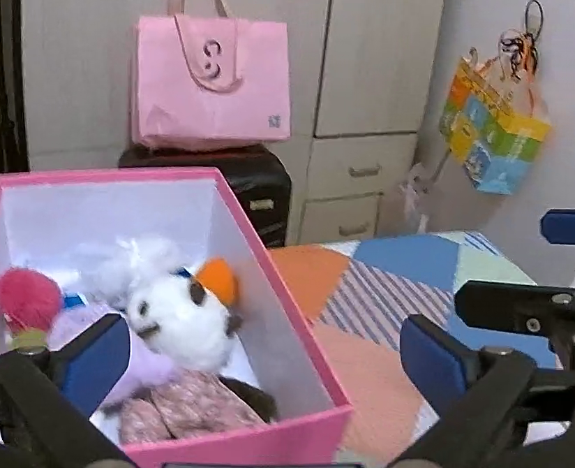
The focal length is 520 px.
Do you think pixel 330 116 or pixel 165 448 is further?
pixel 330 116

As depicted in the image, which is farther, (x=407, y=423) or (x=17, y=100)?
(x=17, y=100)

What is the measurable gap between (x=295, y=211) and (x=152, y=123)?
549mm

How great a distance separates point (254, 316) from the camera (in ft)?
1.302

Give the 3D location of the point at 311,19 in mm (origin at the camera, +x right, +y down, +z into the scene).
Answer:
(60, -498, 1147)

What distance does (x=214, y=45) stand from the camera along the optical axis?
100.3cm

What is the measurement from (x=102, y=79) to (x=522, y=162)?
92.1cm

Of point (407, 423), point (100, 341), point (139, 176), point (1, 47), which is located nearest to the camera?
point (100, 341)

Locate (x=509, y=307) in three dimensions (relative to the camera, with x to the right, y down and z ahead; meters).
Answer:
(0.082, 0.028, 0.180)

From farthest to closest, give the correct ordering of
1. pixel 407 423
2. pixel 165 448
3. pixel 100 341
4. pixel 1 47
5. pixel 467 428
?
pixel 1 47 → pixel 407 423 → pixel 165 448 → pixel 100 341 → pixel 467 428

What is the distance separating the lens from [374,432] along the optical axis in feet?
1.237

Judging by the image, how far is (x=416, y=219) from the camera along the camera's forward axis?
1.423 metres

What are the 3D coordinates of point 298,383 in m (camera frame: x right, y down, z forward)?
(0.007, 0.095, 0.322)

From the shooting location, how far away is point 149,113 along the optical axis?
97.1 cm

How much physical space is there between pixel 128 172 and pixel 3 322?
0.172 meters

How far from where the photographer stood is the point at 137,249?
0.419 meters

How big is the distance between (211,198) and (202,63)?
60.9 cm

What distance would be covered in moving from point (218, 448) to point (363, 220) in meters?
1.346

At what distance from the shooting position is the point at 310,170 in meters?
1.373

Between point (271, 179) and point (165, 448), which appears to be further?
point (271, 179)

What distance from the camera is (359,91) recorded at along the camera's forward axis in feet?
4.274

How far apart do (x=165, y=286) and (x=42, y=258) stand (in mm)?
173

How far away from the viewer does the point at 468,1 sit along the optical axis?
120.3 cm
